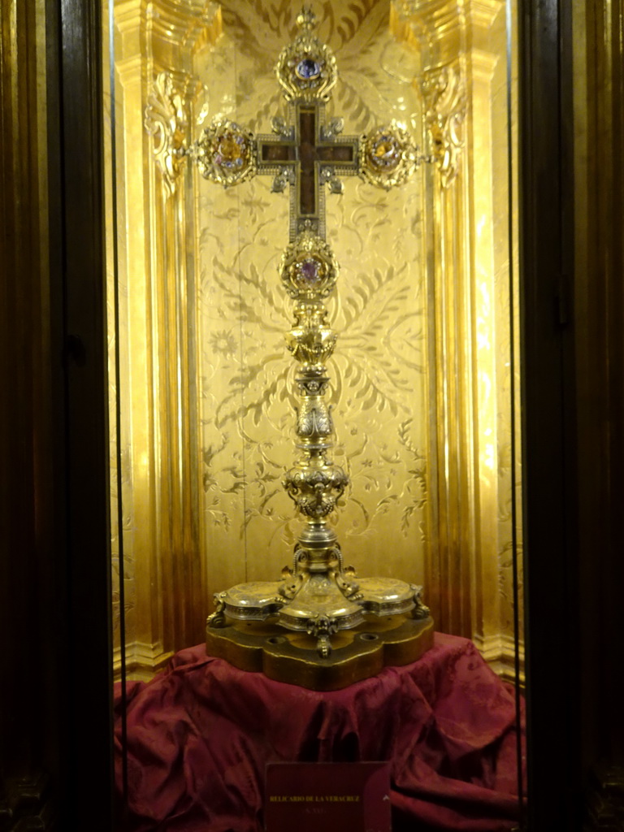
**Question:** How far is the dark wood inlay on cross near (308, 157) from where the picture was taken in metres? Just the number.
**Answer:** 1.26

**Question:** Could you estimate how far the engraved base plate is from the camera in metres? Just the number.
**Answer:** 1.18

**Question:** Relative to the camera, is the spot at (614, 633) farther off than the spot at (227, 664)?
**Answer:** no

